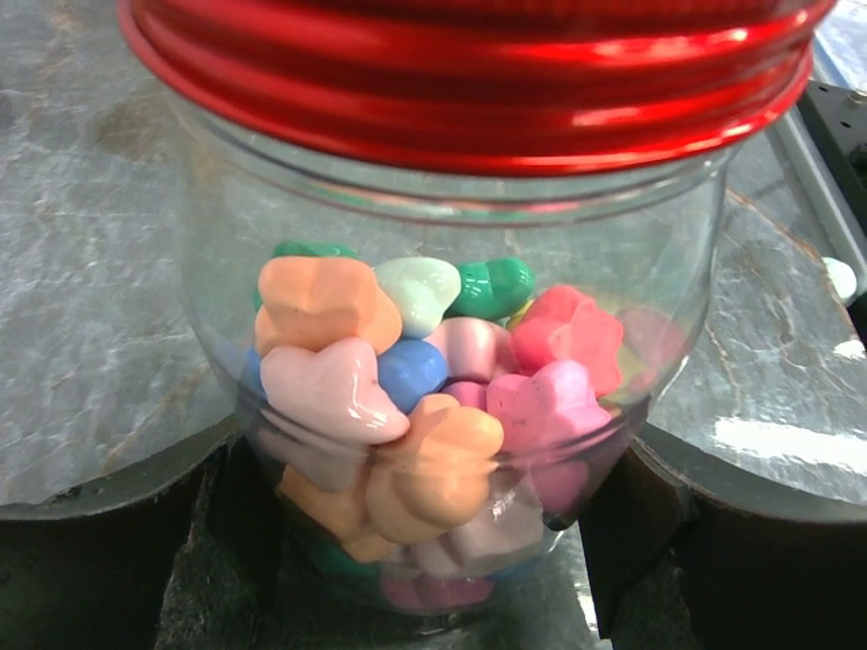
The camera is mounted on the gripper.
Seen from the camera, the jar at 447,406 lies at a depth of 8.0 cm.
